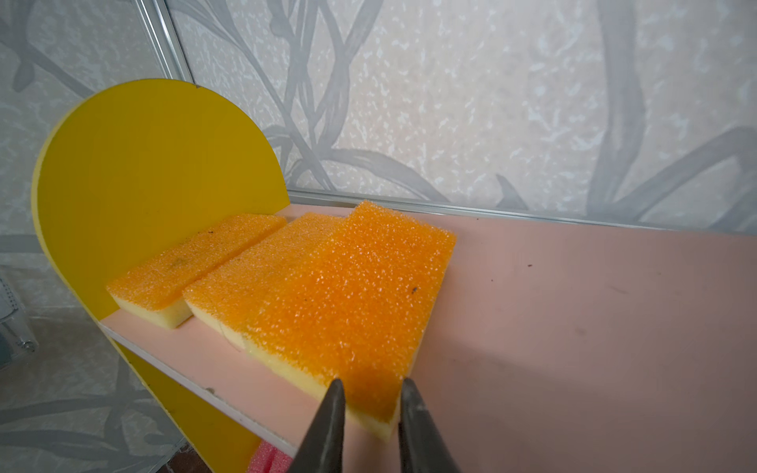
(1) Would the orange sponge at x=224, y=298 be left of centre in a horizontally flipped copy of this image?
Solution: No.
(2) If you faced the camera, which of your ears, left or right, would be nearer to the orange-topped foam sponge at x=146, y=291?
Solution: Right.
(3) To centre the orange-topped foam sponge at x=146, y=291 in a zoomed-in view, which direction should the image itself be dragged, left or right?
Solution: Right.
